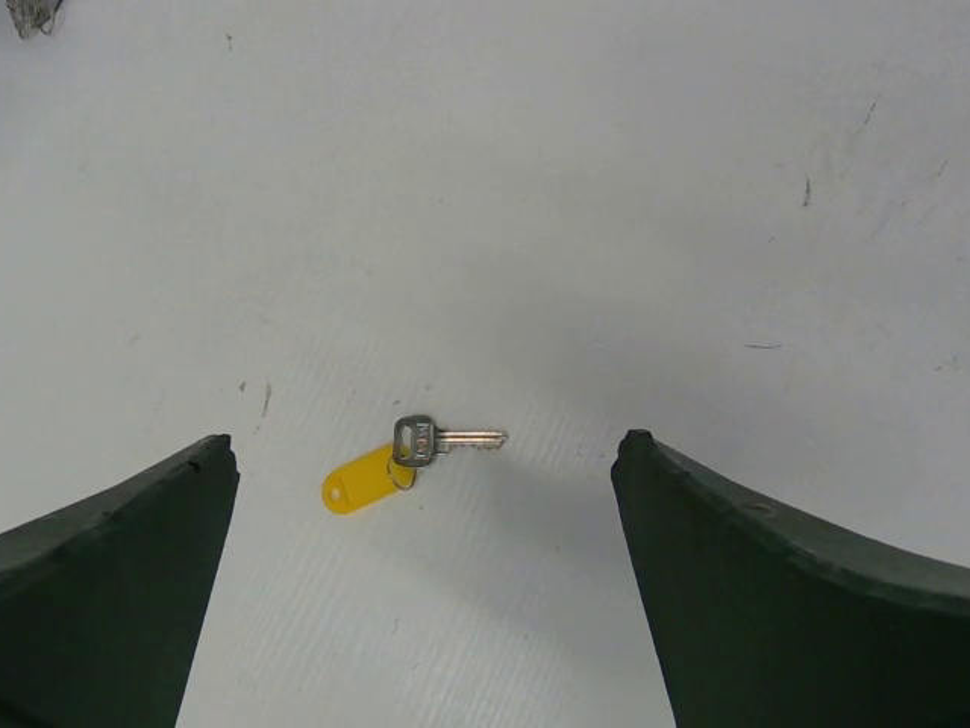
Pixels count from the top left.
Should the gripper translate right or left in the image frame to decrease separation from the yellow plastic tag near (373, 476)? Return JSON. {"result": "left"}
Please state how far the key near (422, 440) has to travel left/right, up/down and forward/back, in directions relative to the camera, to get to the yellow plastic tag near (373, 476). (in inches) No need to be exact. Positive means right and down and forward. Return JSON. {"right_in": -1, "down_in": 1, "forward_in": 0}
